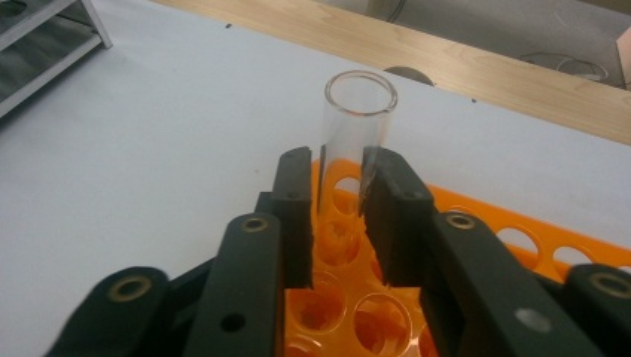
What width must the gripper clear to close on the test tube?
About 0.013 metres.
